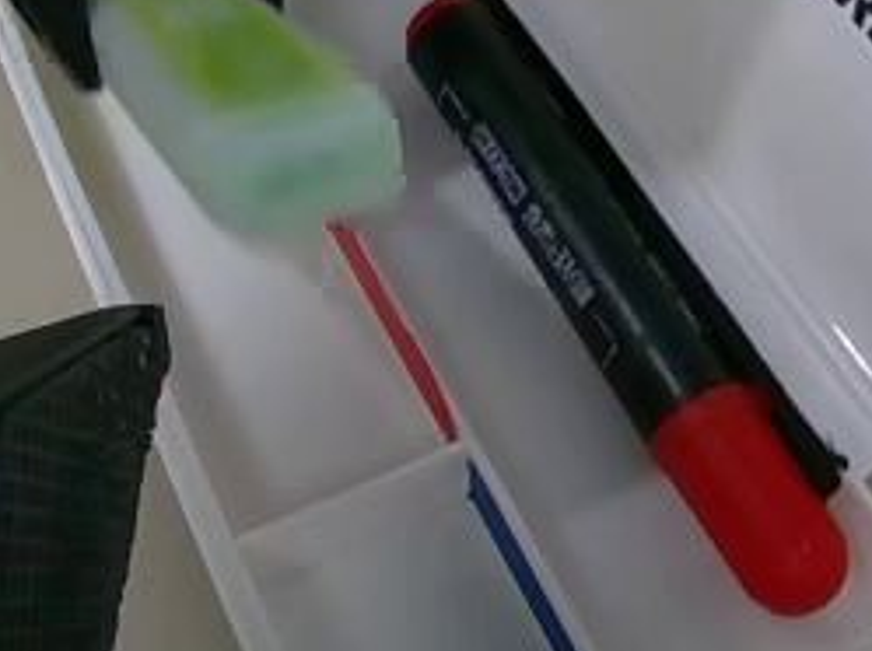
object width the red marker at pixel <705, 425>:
0.6 inches
